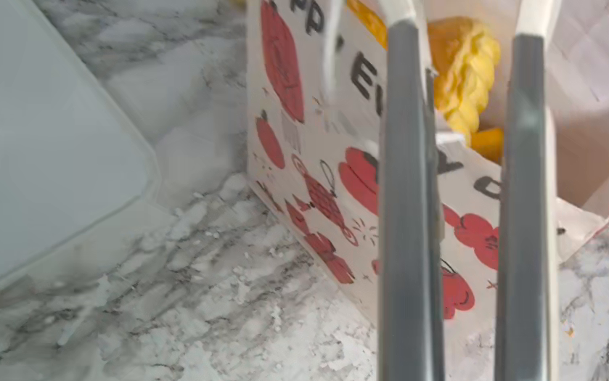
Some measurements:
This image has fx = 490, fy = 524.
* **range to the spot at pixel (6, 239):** 16.4 inches
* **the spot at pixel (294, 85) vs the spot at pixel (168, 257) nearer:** The spot at pixel (294, 85)
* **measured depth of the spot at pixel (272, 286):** 16.3 inches
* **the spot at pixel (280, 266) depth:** 16.6 inches
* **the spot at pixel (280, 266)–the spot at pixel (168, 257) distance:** 3.2 inches
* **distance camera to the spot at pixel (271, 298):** 16.2 inches
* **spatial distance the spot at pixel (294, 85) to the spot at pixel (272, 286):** 7.5 inches
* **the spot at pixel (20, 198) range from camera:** 16.9 inches
